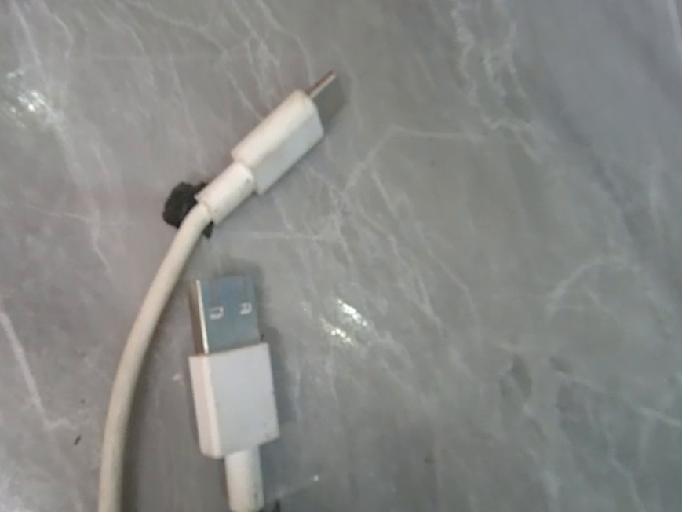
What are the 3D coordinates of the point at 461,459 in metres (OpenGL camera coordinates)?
(0.022, -0.037, -0.108)

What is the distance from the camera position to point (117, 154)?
97 millimetres

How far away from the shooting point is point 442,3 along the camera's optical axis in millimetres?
115

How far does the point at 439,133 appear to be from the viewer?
0.370ft

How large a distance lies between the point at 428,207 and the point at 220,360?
5.0 centimetres

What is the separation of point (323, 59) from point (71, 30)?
5.0 centimetres

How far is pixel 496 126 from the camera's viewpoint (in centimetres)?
11.6

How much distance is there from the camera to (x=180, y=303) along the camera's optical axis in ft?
0.321

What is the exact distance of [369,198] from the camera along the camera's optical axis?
10.8 cm

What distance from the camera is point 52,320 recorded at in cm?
9.2

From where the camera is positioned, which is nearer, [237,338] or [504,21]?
[237,338]

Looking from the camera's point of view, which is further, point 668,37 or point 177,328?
point 668,37

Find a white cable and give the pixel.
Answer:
(244, 481)

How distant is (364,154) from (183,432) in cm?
6.2

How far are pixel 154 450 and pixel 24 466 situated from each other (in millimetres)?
24

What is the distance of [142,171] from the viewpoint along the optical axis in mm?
98

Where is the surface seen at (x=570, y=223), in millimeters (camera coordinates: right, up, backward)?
(45, 6, -118)
